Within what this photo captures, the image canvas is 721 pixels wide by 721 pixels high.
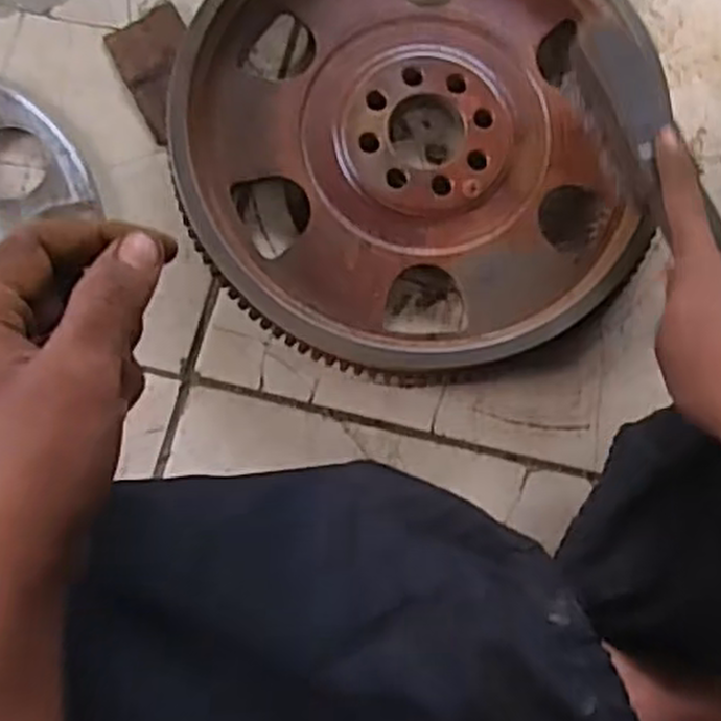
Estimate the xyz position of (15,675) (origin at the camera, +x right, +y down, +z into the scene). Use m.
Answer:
(-0.100, 0.092, 0.270)

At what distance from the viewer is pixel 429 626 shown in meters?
0.393

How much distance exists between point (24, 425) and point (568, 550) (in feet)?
1.010

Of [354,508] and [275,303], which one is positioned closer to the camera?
[354,508]

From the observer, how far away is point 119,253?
0.997 feet

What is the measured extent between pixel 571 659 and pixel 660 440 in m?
0.147

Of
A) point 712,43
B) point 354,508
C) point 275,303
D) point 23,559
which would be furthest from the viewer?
point 712,43

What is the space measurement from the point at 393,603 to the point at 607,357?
0.791ft

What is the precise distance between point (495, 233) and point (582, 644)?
0.842 feet

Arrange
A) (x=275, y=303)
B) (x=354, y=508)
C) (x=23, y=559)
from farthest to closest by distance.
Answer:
1. (x=275, y=303)
2. (x=354, y=508)
3. (x=23, y=559)

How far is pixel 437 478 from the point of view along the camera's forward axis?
1.779ft

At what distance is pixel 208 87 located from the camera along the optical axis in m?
0.533

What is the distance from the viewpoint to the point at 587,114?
51.2cm

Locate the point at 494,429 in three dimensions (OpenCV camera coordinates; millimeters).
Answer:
(89, 45, 546)

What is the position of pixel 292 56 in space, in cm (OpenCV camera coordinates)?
(-4.5, -20.8, 57.3)

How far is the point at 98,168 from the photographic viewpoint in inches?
22.39

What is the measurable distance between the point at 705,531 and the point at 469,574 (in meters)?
0.124

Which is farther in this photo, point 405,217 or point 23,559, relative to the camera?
point 405,217

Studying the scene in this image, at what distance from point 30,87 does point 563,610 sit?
46.9 centimetres

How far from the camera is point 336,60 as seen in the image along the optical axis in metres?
0.548

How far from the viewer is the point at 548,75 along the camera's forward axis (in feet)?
1.797

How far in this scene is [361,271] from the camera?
1.751ft
